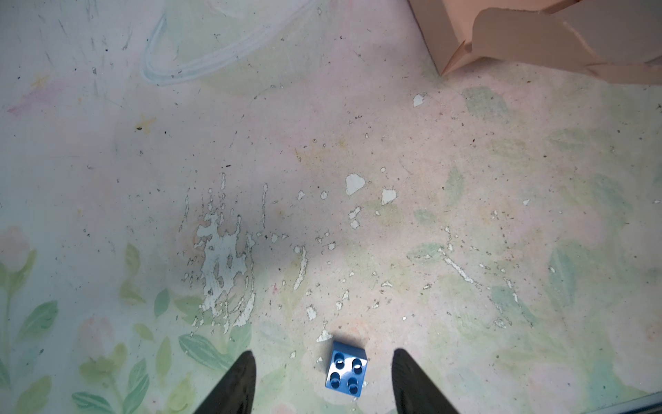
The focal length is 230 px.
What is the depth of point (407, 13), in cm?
23.9
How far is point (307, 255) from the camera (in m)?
0.233
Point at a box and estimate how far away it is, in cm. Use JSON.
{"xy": [596, 38], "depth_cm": 12.0}
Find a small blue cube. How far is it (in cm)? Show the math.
Pixel: (348, 365)
Opposite edges: (329, 366), (365, 373)
Size in the image = √((365 − 329)² + (373 − 366)²) = 37 px
Physical size ≈ 3.1 cm
Distance from the camera = focal length × physical size ÷ size in the image = 230 × 3.1 ÷ 37 = 19.3 cm
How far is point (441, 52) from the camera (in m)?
0.219
